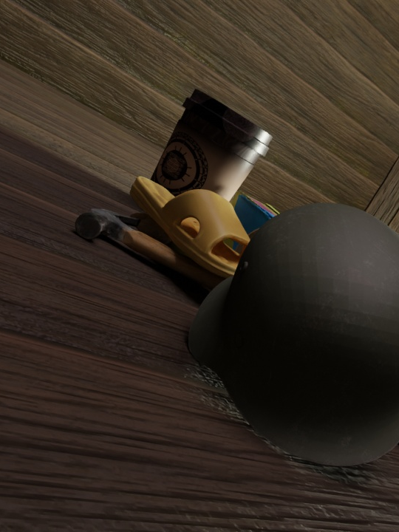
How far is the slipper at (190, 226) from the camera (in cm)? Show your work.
Opposite edges: (135, 179), (241, 250)
True size across the line of sight ≈ 16.7 cm
Apparent size = sqrt((241 - 135)^2 + (250 - 179)^2) = 128 px
Focal length ≈ 680 px
Distance = focal length * true size / apparent size = 680 * 16.7 / 128 = 88.7 cm
